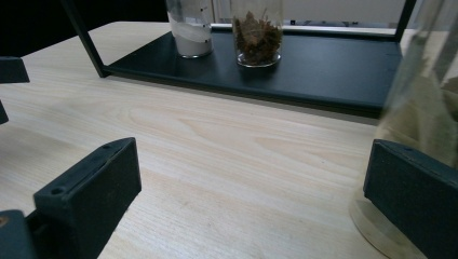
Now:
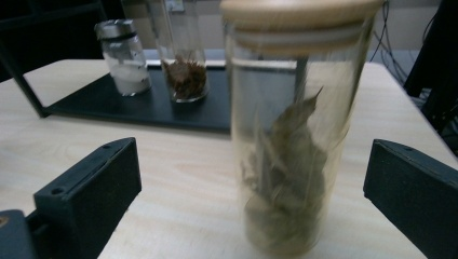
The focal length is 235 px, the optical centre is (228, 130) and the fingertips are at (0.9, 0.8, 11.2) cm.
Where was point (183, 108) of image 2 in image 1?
[252, 74]
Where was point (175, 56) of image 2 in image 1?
[247, 13]
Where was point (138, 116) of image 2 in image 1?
[203, 80]
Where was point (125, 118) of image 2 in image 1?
[190, 81]
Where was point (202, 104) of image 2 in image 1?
[276, 70]
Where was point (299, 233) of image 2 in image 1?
out of view
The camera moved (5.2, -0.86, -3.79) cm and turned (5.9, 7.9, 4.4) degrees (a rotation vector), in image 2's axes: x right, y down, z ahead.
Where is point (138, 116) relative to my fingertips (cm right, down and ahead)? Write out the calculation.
Same point in image 1: (203, 80)
Lens distortion: small
With the camera's turn undone = (203, 80) rotated by (-5.9, -7.9, -4.4) degrees = (167, 107)
Parallax in x = 167 − 138 = 29 px
Pixels from centre = 167 − 228 = -61 px
Depth = (focal length × move right − pixels from centre × move ahead) / parallax = (235 × 5.2 − (-61) × (-3.79)) / 29 = (1222 − 231.19) / 29 = 990.81 / 29 = 34.2 cm
Right of the camera = (x − centre x) × depth / focal length = (138 − 228) × 34.2 / 235 = -13.1 cm
Down from the camera = (y − centre y) × depth / focal length = (116 − 130) × 34.2 / 235 = -2.0 cm
From the fingertips = (right, down, depth) − fingertips = (-13.1, -2.0, 34.2) − (0.9, 0.8, 11.2) = (-14.0, -2.8, 23.0) cm
Between the fingers? no
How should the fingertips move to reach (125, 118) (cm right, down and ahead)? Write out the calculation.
Same point in image 1: (190, 81)
Lens distortion: small
With the camera's turn undone = (190, 81) rotated by (-5.9, -7.9, -4.4) degrees = (154, 109)
Parallax in x = 154 − 125 = 29 px
Pixels from centre = 154 − 228 = -74 px
Depth = (focal length × move right − pixels from centre × move ahead) / parallax = (235 × 5.2 − (-74) × (-3.79)) / 29 = (1222 − 280.46) / 29 = 941.54 / 29 = 32.5 cm
Right of the camera = (x − centre x) × depth / focal length = (125 − 228) × 32.5 / 235 = -14.2 cm
Down from the camera = (y − centre y) × depth / focal length = (118 − 130) × 32.5 / 235 = -1.7 cm
From the fingertips = (right, down, depth) − fingertips = (-14.2, -1.7, 32.5) − (0.9, 0.8, 11.2) = (-15.1, -2.5, 21.3) cm
Between the fingers? no
